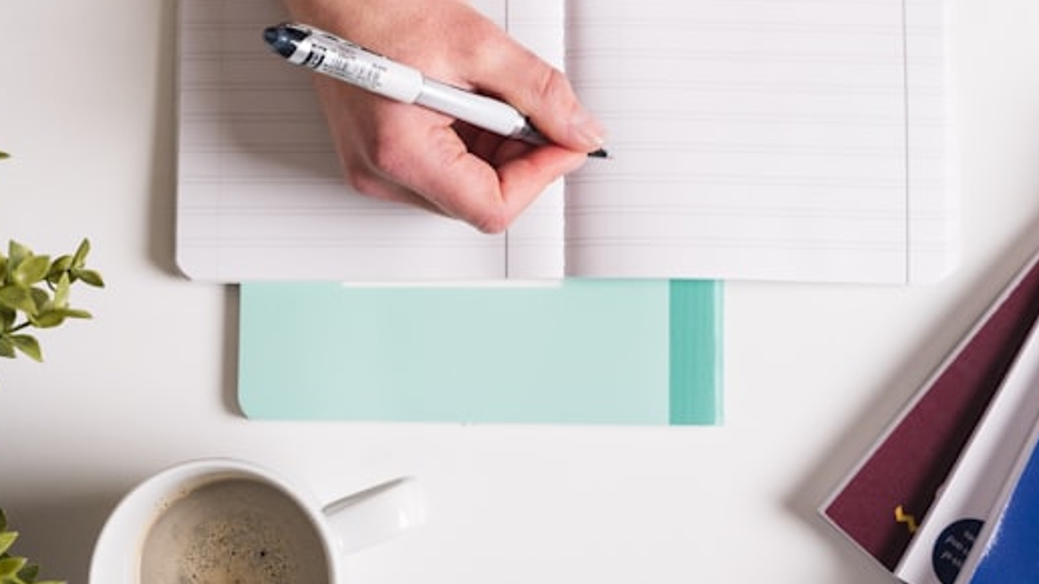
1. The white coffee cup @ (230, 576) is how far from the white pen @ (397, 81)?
18.9 centimeters.
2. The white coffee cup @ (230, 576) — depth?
56.8 centimeters.
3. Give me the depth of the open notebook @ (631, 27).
61.6 centimeters.
